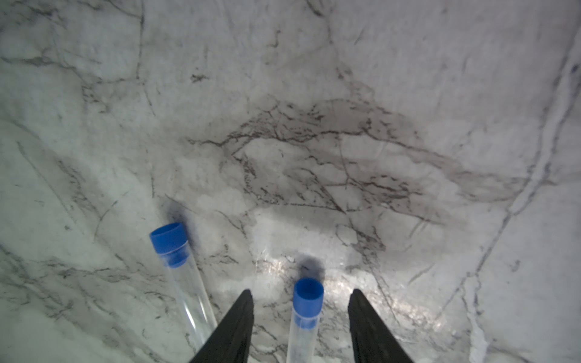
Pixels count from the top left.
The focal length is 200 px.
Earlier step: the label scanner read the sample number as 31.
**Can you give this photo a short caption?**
Two blue-capped clear tubes lie on a marble-patterned surface near a dark gripper.

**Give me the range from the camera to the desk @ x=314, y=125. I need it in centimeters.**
The camera is 9.0 centimeters from the desk @ x=314, y=125.

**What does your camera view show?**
It shows two clear tubes with blue caps on a grey, marble-patterned surface, with my dark gripper tips at the bottom edge.

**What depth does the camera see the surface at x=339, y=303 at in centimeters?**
Looks like 11.2 centimeters.

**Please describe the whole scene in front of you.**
I'm looking at a pale grey surface with dark marble-like veins. Two clear tubes with blue caps lie toward the bottom of the view, and the dark tips of my gripper are on either side of one of them. The rest of the surface is empty.

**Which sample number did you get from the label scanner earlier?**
Sample number 31.

